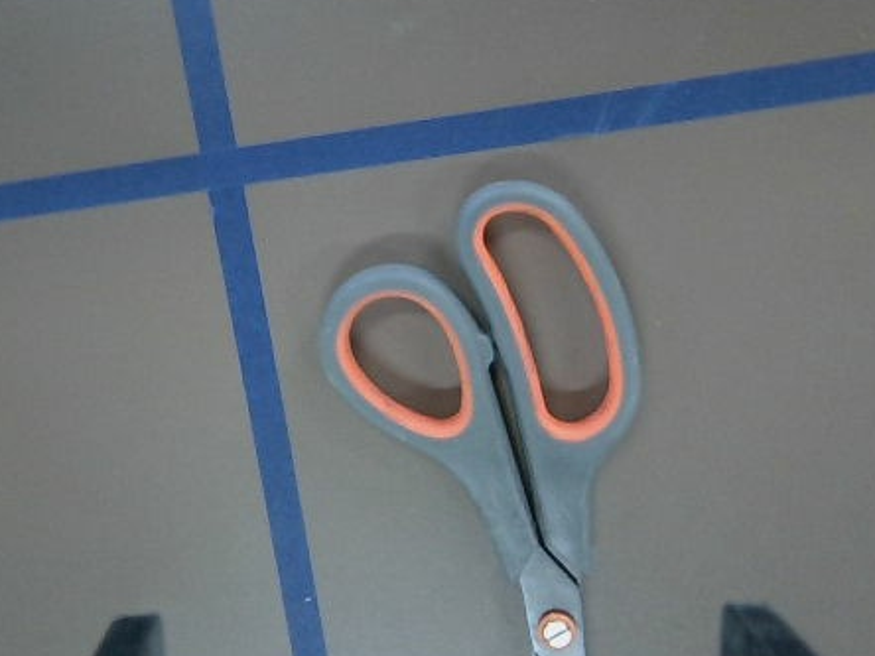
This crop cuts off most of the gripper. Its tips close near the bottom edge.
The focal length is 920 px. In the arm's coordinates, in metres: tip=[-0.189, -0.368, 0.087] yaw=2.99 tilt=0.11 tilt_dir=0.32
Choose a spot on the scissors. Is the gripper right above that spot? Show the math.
Scissors: at (529, 493)
Where the gripper would land: (446, 466)
Error right in the image ~ 0.023 m
Error up in the image ~ -0.009 m
Image right, in the arm's axes = (cos(yaw), sin(yaw)) = (cos(2.99), sin(2.99)) = (-0.989, 0.151)
Image up, in the arm's axes = (-sin(yaw), cos(yaw)) = (-0.151, -0.989)
Move = error right * image right + error up * image up = 0.023 * (-0.989, 0.151) + (-0.009) * (-0.151, -0.989) = (-0.021, 0.012) m
Target = tip + move = (-0.189, -0.368) + (-0.021, 0.012) = (-0.210, -0.356) m
Length of the move = sqrt((-0.021)**2 + 0.012**2) = 0.024 m
Lined up (within 0.02 m)? 0.024 >= 0.02, so no
